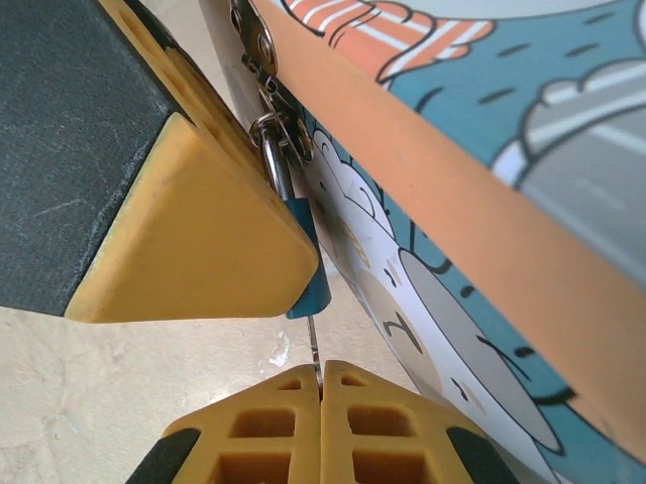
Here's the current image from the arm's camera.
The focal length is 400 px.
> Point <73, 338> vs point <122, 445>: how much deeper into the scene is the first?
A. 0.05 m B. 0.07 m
A. 0.05 m
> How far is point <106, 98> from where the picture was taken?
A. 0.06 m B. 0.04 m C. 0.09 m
A. 0.06 m
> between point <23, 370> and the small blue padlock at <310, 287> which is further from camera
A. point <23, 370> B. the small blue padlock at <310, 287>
A. point <23, 370>
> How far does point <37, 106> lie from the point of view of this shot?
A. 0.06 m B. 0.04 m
A. 0.06 m
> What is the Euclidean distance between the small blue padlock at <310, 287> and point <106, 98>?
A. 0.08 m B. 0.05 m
B. 0.05 m
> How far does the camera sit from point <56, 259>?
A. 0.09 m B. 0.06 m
B. 0.06 m
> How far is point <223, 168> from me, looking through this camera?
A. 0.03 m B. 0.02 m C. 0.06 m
C. 0.06 m
